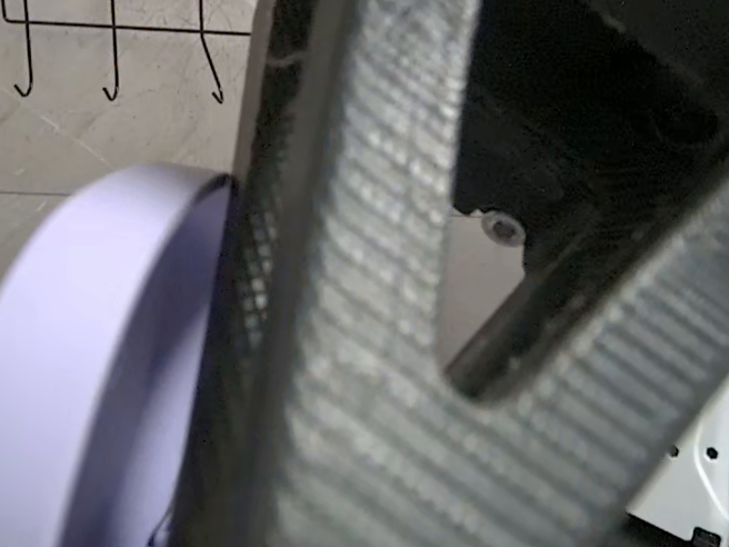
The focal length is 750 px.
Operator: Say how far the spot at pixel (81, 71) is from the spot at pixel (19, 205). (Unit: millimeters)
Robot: 137 mm
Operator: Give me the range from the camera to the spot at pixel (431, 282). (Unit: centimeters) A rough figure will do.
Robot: 5 cm
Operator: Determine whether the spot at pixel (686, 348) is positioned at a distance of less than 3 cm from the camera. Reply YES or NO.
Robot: NO
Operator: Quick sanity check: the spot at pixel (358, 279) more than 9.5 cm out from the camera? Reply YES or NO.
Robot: NO
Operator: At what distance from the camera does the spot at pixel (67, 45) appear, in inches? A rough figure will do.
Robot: 25 in
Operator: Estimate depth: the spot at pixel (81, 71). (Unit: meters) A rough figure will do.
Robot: 0.63 m
